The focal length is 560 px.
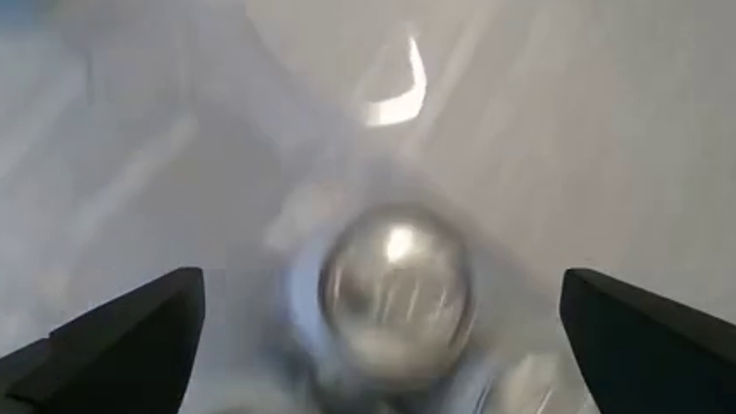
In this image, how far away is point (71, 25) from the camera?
0.285 metres

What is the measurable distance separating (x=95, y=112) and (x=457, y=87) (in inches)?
7.82

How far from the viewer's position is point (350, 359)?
0.298m

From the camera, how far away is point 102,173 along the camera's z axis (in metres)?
0.282

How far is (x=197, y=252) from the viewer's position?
0.946 ft

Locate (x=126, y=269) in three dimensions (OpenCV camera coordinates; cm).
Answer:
(-12.4, 3.2, 28.1)

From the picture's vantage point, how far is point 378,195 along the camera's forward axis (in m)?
0.309

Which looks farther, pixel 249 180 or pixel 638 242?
pixel 638 242

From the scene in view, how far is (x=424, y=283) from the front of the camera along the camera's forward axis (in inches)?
12.19

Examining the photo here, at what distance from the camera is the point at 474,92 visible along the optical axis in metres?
0.325

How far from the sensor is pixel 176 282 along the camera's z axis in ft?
0.313

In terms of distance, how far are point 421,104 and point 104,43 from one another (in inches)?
6.89

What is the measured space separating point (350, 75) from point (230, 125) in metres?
0.072

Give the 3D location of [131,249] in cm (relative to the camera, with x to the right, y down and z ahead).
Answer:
(-12.2, 2.2, 28.2)

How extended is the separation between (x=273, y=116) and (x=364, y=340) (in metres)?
0.130

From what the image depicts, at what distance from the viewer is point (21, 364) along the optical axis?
0.211 ft

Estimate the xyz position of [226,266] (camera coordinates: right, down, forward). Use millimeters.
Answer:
(-74, 31, 290)

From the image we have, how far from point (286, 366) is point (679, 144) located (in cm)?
26.8

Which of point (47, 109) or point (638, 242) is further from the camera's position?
point (638, 242)

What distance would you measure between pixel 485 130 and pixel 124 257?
0.685 feet
